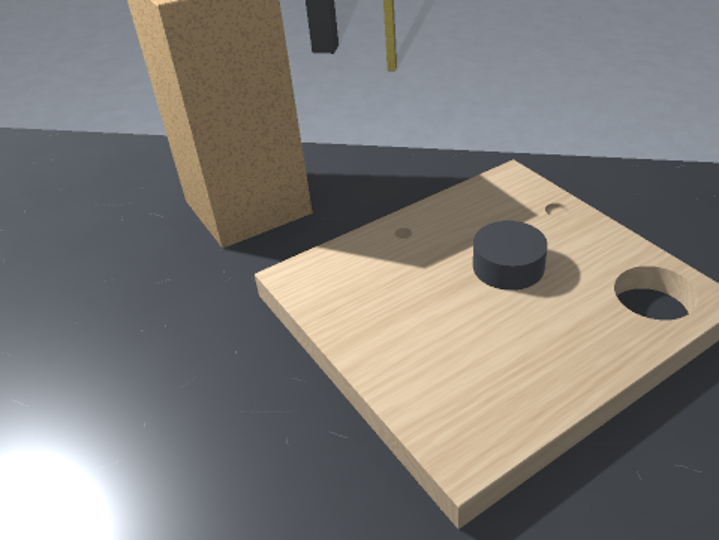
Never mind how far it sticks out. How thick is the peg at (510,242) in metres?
0.04
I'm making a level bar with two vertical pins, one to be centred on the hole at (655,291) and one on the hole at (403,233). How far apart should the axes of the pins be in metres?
0.16
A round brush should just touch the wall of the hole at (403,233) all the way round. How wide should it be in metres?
0.01
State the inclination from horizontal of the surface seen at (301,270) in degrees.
0
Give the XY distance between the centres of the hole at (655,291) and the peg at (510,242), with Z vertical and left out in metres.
0.09
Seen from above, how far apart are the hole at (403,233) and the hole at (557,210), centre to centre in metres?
0.11
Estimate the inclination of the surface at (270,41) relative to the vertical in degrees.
0
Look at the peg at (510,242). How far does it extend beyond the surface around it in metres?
0.02
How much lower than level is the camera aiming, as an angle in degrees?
40
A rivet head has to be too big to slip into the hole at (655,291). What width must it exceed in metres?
0.05
